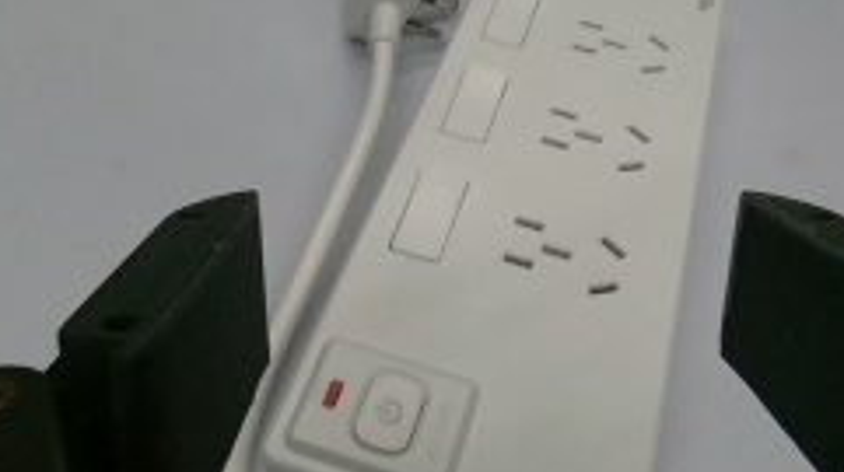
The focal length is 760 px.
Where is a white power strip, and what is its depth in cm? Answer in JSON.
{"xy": [467, 431], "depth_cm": 17.6}
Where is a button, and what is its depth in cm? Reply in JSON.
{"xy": [393, 403], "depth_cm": 17.6}
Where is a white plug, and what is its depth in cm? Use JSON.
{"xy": [400, 1], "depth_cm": 25.9}
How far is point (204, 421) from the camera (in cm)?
8.2
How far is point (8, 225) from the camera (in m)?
0.23
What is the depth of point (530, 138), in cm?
22.8
